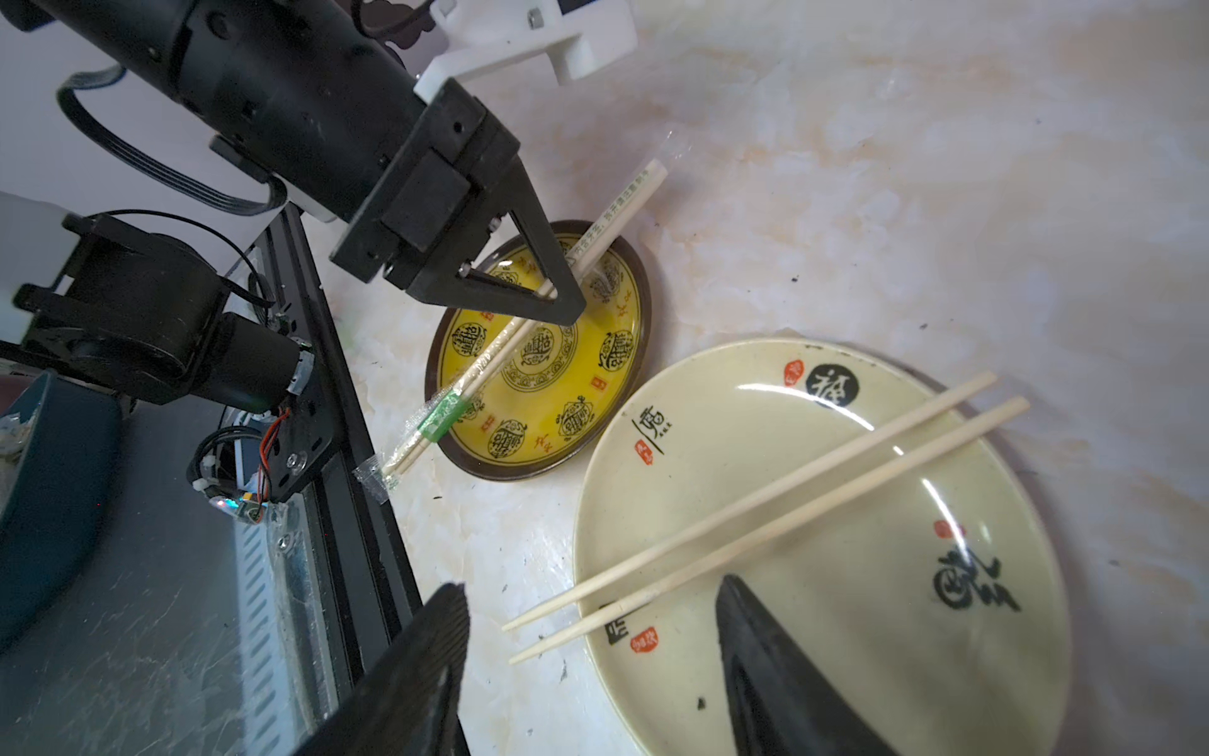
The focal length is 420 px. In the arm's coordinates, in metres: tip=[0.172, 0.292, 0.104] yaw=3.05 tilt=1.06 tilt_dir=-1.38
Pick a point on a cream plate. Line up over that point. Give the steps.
Cream plate: pixel (938, 641)
Going straight down, the gripper lands at: (693, 615)
Gap right in the picture ≈ 0.076 m
Gap up in the picture ≈ -0.006 m
Picture right, in the arm's axes = (cos(yaw), sin(yaw)) = (cos(3.05), sin(3.05)) = (-0.996, 0.091)
Picture up, in the arm's axes = (-sin(yaw), cos(yaw)) = (-0.091, -0.996)
Move = gap right × picture right + gap up × picture up = 0.076 × (-0.996, 0.091) + (-0.006) × (-0.091, -0.996) = (-0.075, 0.013) m
Goal = tip + move = (0.172, 0.292) + (-0.075, 0.013) = (0.097, 0.305) m
Distance to move = √((-0.075)² + 0.013²) = 0.076 m
Lined up to begin with (within 0.02 m)? 0.076 ≥ 0.02, so no
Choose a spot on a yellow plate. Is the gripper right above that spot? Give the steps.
Yellow plate: pixel (543, 407)
Going straight down, the gripper lands at: (693, 615)
Gap right in the picture ≈ -0.072 m
Gap up in the picture ≈ 0.094 m
Picture right, in the arm's axes = (cos(yaw), sin(yaw)) = (cos(3.05), sin(3.05)) = (-0.996, 0.091)
Picture up, in the arm's axes = (-sin(yaw), cos(yaw)) = (-0.091, -0.996)
Move = gap right × picture right + gap up × picture up = -0.072 × (-0.996, 0.091) + 0.094 × (-0.091, -0.996) = (0.063, -0.100) m
Goal = tip + move = (0.172, 0.292) + (0.063, -0.100) = (0.235, 0.192) m
Distance to move = √(0.063² + (-0.100)²) = 0.118 m
Lined up (within 0.02 m)? 0.118 ≥ 0.02, so no
